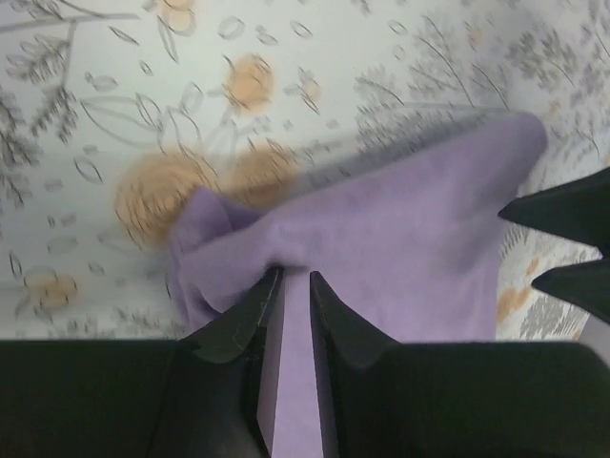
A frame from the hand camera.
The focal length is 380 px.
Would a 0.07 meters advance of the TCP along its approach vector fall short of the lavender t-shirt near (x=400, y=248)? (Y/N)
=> N
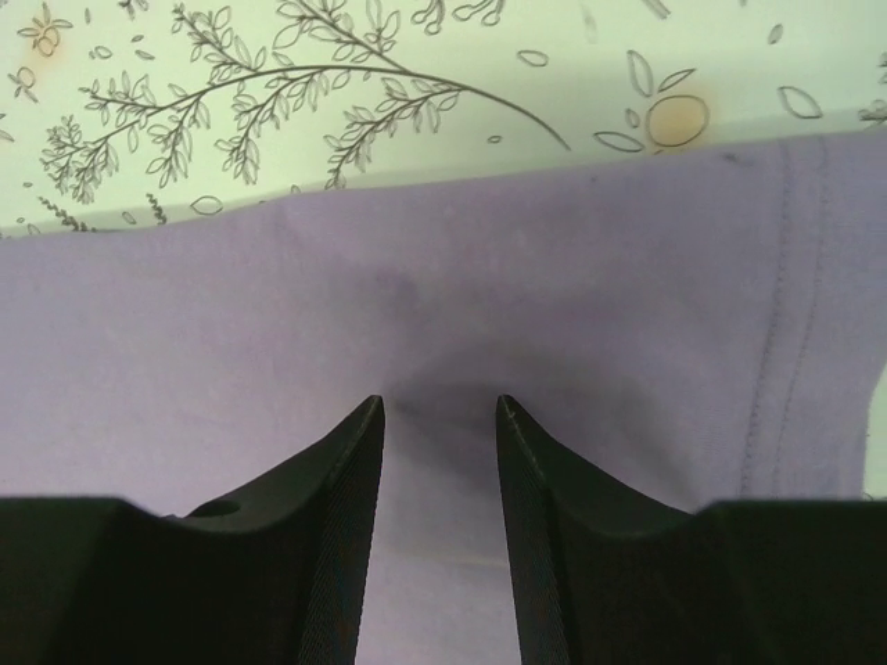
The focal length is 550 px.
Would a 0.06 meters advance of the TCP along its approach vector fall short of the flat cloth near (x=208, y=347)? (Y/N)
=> N
